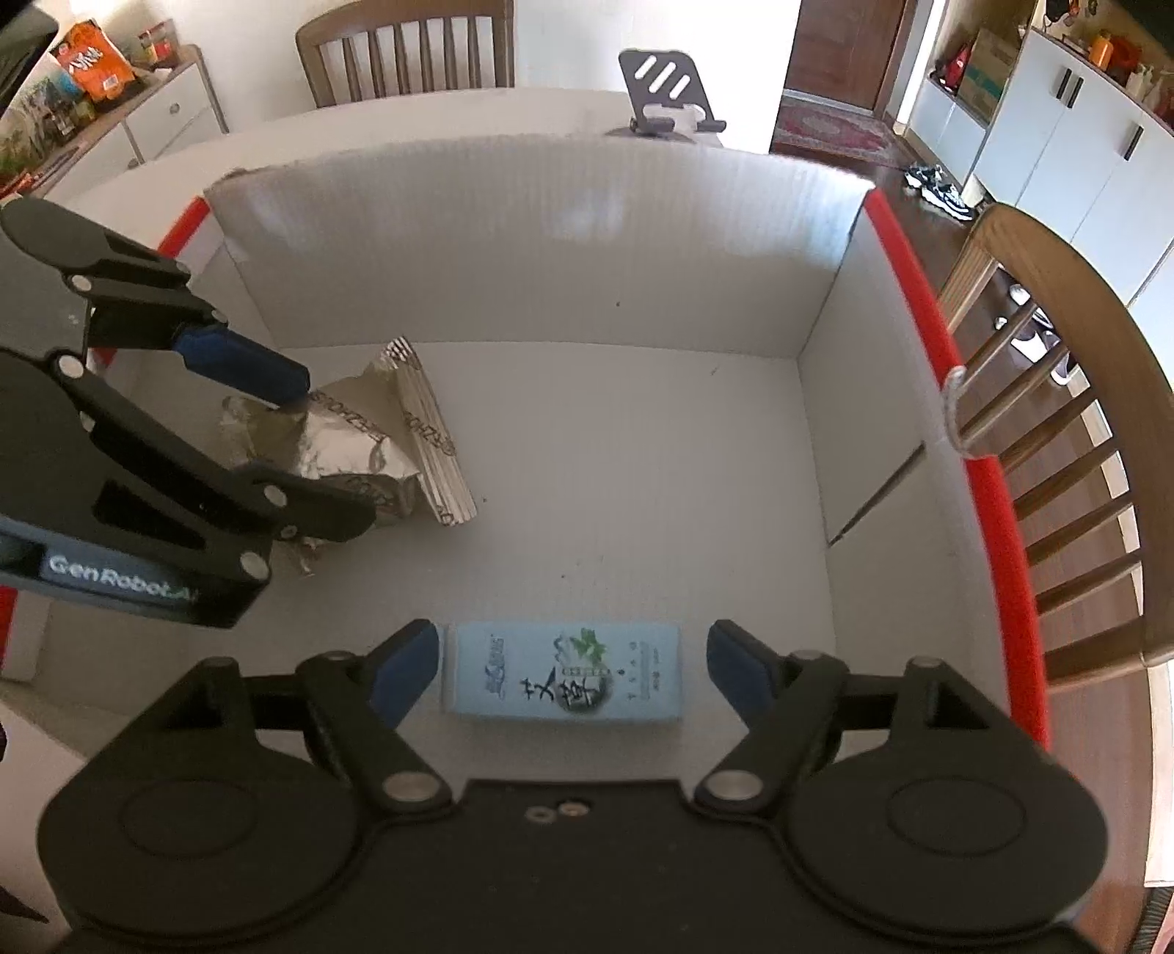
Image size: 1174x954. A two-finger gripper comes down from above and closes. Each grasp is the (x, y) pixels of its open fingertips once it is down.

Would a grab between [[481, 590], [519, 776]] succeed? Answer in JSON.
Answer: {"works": true}

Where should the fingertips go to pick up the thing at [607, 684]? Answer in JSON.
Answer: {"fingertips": [[475, 587], [627, 775]]}

